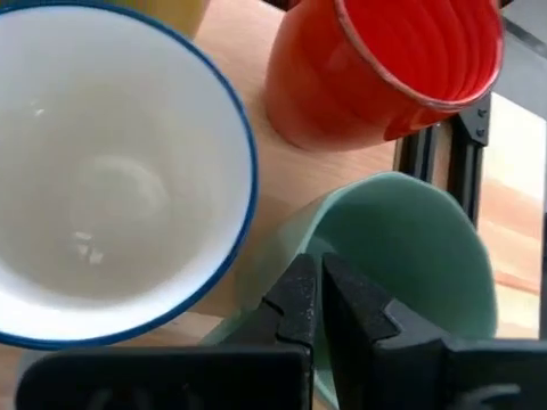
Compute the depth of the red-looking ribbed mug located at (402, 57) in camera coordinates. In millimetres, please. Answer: 203
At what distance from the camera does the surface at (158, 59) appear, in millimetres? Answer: 106
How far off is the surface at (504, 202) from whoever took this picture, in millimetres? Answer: 354
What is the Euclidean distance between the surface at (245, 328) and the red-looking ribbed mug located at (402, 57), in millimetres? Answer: 190
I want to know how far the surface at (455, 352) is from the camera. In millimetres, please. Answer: 36
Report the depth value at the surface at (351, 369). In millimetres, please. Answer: 71
